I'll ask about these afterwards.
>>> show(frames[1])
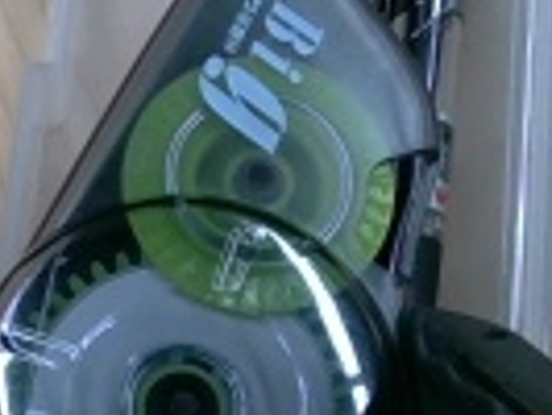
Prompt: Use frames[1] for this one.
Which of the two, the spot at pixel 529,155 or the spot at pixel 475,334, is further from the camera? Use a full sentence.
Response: Measured from the camera, the farther of the spot at pixel 529,155 and the spot at pixel 475,334 is the spot at pixel 529,155.

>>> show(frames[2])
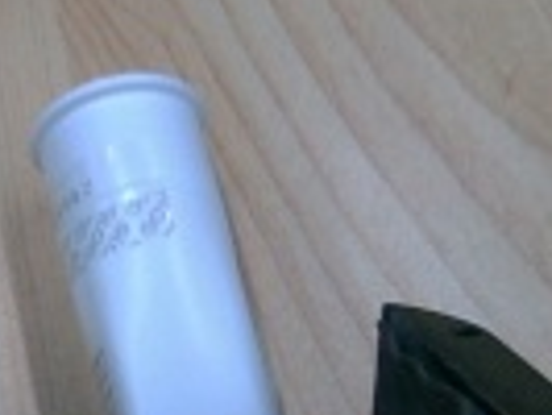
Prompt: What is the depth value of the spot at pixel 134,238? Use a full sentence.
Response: Measured from the camera, the spot at pixel 134,238 is 11.5 centimetres away.

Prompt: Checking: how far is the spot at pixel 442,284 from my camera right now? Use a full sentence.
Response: Along the camera's viewing axis, the spot at pixel 442,284 is 14.7 centimetres out.

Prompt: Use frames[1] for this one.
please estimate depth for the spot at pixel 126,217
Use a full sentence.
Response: The picture puts the spot at pixel 126,217 at a depth of 9.1 centimetres.

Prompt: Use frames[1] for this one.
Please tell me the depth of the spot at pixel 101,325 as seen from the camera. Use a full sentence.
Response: The camera is separated from the spot at pixel 101,325 by 8.8 centimetres.

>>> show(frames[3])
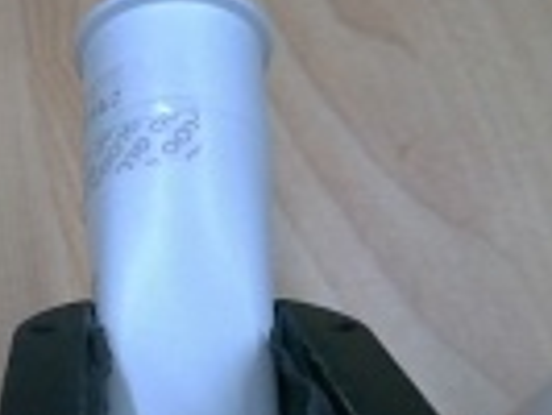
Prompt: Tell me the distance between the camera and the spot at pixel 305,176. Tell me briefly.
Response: The depth of the spot at pixel 305,176 is 18.9 centimetres.

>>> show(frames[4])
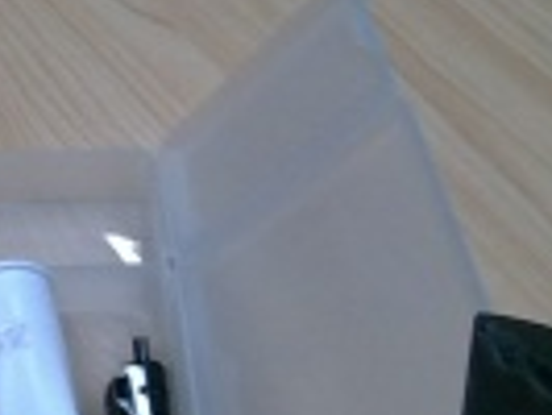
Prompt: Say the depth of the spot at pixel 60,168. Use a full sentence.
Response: The range from the camera to the spot at pixel 60,168 is 27.0 centimetres.

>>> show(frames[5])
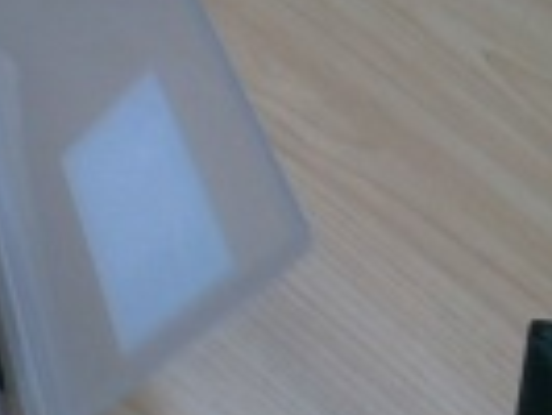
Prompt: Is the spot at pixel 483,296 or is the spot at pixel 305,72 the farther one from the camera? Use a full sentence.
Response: In this photo, of the spot at pixel 483,296 and the spot at pixel 305,72, the more distant one is the spot at pixel 305,72.

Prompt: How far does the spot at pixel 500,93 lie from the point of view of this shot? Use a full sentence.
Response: The estimated depth of the spot at pixel 500,93 from the camera is 30.5 centimetres.

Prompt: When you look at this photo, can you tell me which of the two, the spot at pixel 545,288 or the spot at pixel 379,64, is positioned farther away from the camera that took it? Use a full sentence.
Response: Between the spot at pixel 379,64 and the spot at pixel 545,288, the one that lies farther from the camera is the spot at pixel 379,64.

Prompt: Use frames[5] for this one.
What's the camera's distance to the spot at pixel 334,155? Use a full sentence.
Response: The picture puts the spot at pixel 334,155 at a depth of 27.4 centimetres.

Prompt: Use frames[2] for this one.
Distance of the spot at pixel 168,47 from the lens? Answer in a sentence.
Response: The distance from the camera to the spot at pixel 168,47 comes out to 16.3 centimetres.

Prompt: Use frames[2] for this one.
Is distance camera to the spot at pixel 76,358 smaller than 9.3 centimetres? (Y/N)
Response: N

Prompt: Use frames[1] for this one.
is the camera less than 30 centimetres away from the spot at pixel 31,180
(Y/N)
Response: Y

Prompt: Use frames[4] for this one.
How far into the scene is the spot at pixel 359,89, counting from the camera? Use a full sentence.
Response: The spot at pixel 359,89 has a depth from the camera of 21.9 centimetres.

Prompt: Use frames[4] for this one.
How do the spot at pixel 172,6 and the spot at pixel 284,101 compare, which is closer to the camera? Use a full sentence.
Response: Comparing how far the spot at pixel 172,6 and the spot at pixel 284,101 are from the camera, the nearer is the spot at pixel 284,101.

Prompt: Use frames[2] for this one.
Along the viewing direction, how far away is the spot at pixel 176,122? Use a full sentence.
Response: Seen from the camera, the spot at pixel 176,122 lies at a depth of 12.5 centimetres.

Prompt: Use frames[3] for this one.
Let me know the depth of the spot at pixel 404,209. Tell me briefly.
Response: The spot at pixel 404,209 sits 19.0 centimetres from the camera.

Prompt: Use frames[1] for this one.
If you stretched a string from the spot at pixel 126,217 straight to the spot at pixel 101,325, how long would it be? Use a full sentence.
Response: The distance separating the spot at pixel 126,217 and the spot at pixel 101,325 is roughly 1.1 centimetres.

